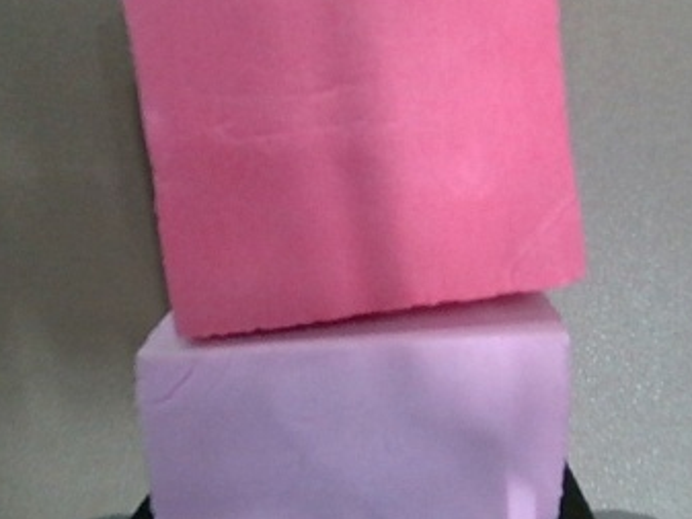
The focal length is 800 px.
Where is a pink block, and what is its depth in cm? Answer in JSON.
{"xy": [350, 56], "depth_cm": 10.7}
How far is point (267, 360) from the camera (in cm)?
10.9
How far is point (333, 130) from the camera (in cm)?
10.8
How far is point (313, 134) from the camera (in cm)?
10.8
